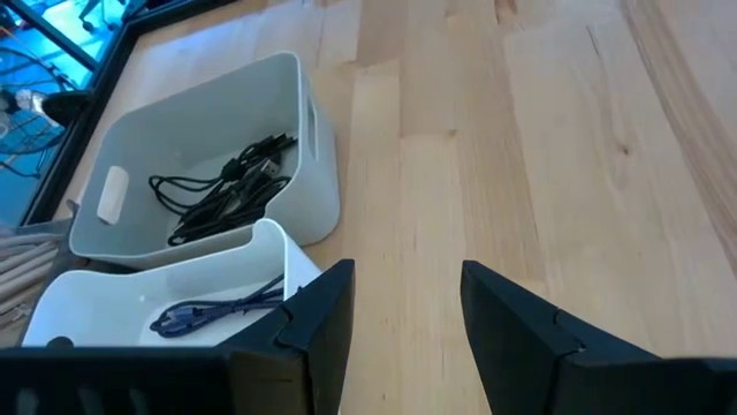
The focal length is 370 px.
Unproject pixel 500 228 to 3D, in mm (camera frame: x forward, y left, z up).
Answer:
(257, -88, -12)

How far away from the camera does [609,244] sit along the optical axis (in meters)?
0.229

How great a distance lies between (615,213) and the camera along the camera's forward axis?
0.236 metres

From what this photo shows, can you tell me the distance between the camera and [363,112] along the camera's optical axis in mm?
350

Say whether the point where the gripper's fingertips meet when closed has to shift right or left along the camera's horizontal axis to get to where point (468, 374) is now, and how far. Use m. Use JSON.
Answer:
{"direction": "right", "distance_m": 0.048}

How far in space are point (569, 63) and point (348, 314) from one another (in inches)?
11.90

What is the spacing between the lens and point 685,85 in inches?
10.17

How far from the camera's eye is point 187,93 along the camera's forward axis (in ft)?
1.043

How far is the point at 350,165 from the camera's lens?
326 millimetres

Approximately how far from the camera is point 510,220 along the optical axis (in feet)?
0.843

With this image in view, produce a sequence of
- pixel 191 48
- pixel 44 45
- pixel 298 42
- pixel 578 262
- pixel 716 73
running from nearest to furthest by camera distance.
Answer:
pixel 578 262, pixel 716 73, pixel 298 42, pixel 191 48, pixel 44 45

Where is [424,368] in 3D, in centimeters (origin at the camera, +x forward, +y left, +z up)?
(23.3, -3.3, -9.8)

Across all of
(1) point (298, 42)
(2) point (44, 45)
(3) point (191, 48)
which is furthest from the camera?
(2) point (44, 45)

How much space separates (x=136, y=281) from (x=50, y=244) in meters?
0.097

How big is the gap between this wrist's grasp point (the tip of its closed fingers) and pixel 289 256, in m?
0.112

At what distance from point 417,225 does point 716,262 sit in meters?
0.176

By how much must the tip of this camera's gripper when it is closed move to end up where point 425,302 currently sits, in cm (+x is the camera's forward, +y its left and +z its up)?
(14.2, -2.6, -4.2)

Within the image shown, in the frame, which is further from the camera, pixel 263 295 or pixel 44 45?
pixel 44 45

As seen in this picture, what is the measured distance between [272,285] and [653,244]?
246mm

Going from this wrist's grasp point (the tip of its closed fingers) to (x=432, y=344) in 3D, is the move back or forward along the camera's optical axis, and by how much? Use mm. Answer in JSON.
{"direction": "forward", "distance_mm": 128}

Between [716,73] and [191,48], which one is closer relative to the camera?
[716,73]

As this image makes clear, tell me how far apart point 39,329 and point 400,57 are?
0.363 meters

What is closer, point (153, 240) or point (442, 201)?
point (442, 201)

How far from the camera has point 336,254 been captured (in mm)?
290

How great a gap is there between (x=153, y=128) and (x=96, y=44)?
10.241ft

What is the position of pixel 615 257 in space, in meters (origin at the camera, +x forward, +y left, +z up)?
(0.225, -0.148, -0.028)

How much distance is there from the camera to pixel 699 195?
22.5 centimetres
